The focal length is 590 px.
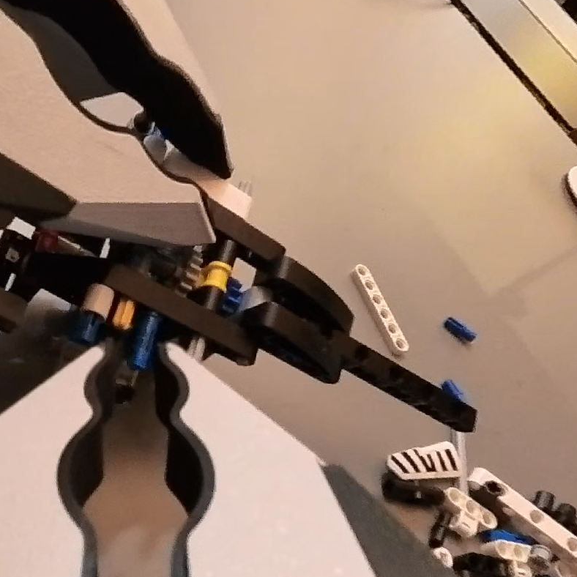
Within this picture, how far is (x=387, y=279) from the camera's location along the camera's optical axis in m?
0.318

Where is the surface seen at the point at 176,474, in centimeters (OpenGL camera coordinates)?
(-2.1, -3.4, -10.5)

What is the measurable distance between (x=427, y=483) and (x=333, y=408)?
4.7cm

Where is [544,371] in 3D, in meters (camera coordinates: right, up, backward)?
(0.124, -0.047, -0.341)

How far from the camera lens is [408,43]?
485 mm

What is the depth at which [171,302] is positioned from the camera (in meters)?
0.162

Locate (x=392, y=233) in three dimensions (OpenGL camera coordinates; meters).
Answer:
(0.049, 0.025, -0.343)

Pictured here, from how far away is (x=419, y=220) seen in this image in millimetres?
362

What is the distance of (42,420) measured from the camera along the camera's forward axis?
9.3 cm

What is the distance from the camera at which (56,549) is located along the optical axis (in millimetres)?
68

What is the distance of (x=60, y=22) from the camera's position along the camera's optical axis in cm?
14.2

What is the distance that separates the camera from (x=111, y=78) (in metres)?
0.152

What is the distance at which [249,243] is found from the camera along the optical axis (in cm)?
18.5
